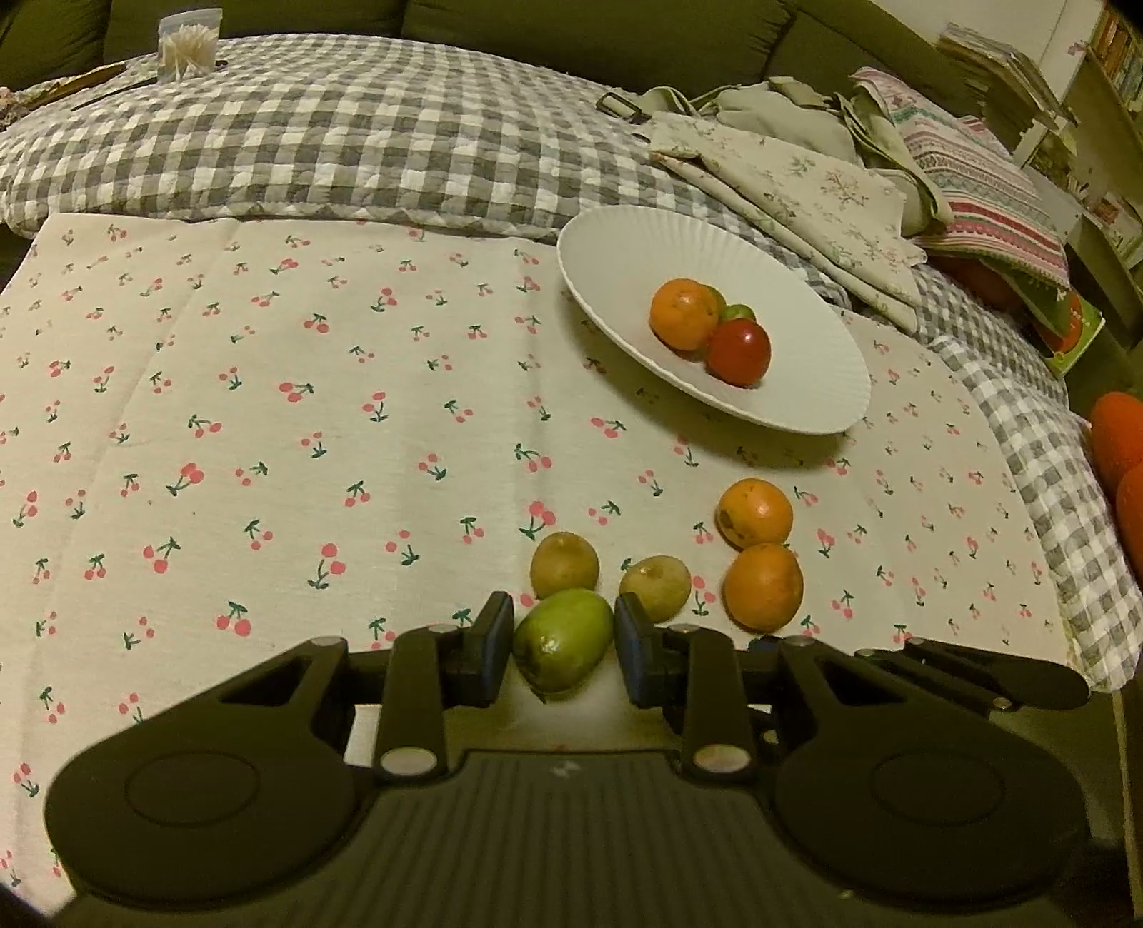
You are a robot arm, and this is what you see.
Tell me the width of the green fruit at 561,639 in the real world. Give it in inches. Digits only.

1.3

From the camera's point of view, which is nearer: the white plate at 616,255 or the green fruit at 561,639?

green fruit

Please estimate how far the green fruit at 561,639 lies from the red tomato at 736,349. Give it in inches. Digits only.

7.8

Q: distance between the striped pillow at 966,178 and the white plate at 616,255, in inches? Digits only.

22.0

What's the camera depth reading for the red tomato at 736,349, in inches? Digits only.

10.9

